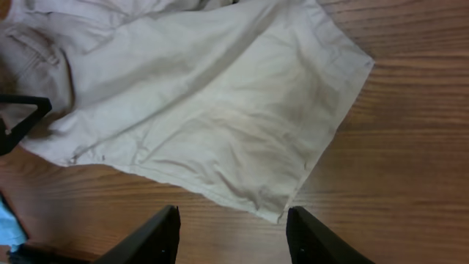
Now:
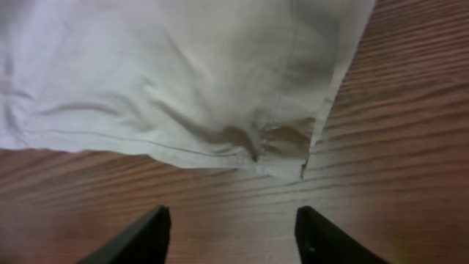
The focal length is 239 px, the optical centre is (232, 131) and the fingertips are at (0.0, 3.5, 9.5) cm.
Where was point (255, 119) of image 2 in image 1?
[261, 190]
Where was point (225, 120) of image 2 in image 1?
[247, 187]
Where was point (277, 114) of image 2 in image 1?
[272, 190]
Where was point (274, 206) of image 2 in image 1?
[265, 235]
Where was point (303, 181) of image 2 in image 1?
[279, 224]
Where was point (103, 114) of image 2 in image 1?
[188, 170]
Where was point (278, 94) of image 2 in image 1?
[274, 182]
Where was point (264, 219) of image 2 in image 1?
[259, 242]
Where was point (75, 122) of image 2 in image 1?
[168, 169]
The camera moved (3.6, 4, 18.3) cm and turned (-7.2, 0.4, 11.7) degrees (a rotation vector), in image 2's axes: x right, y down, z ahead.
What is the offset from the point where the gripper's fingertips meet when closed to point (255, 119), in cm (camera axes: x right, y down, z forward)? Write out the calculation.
In image 1: (261, 190)
Lens distortion: small
With the camera's turn undone = (261, 190) rotated by (7.2, -0.4, -11.7) degrees = (267, 152)
Disparity in y = 152 - 119 = 33 px
Pixels from centre = 152 - 131 = 21 px
Depth = (focal length * move down - pixels from centre * move ahead) / disparity = (239 * 4 - 21 * 18.3) / 33 = (956 - 384.3) / 33 = 571.7 / 33 = 17.3 cm
Right of the camera = (x - centre x) * depth / focal length = (255 - 232) * 17.3 / 239 = 1.7 cm
Down from the camera = (y - centre y) * depth / focal length = (119 - 131) * 17.3 / 239 = -0.9 cm
From the fingertips = (right, down, depth) - fingertips = (1.7, -0.9, 17.3) - (0.0, 3.5, 9.5) = (1.7, -4.4, 7.8) cm
Between the fingers? no
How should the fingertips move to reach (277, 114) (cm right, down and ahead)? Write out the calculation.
In image 1: (272, 190)
Lens distortion: small
With the camera's turn undone = (272, 190) rotated by (7.2, -0.4, -11.7) degrees = (277, 150)
Disparity in y = 150 - 114 = 36 px
Pixels from centre = 150 - 131 = 19 px
Depth = (focal length * move down - pixels from centre * move ahead) / disparity = (239 * 4 - 19 * 18.3) / 36 = (956 - 347.7) / 36 = 608.3 / 36 = 16.9 cm
Right of the camera = (x - centre x) * depth / focal length = (277 - 232) * 16.9 / 239 = 3.2 cm
Down from the camera = (y - centre y) * depth / focal length = (114 - 131) * 16.9 / 239 = -1.2 cm
From the fingertips = (right, down, depth) - fingertips = (3.2, -1.2, 16.9) - (0.0, 3.5, 9.5) = (3.2, -4.7, 7.4) cm
Between the fingers? no
